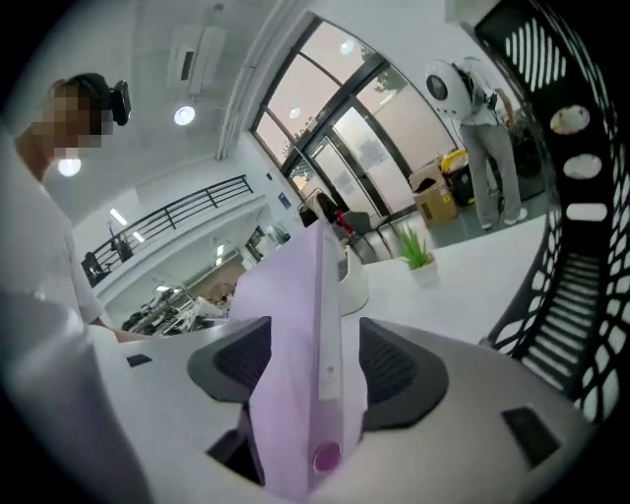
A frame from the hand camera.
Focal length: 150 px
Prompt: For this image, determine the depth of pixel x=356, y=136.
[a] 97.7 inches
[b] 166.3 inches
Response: a

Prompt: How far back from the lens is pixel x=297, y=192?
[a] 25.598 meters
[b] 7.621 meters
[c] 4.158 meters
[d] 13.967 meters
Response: c

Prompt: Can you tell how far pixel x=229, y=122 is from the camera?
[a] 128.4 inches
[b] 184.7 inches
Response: a

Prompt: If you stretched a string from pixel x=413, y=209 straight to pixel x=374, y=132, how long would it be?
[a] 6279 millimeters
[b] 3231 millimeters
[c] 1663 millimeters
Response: c

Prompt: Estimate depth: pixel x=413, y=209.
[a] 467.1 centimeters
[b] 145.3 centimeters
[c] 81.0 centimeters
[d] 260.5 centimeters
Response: d

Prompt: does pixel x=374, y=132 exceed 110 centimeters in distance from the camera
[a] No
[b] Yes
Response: b

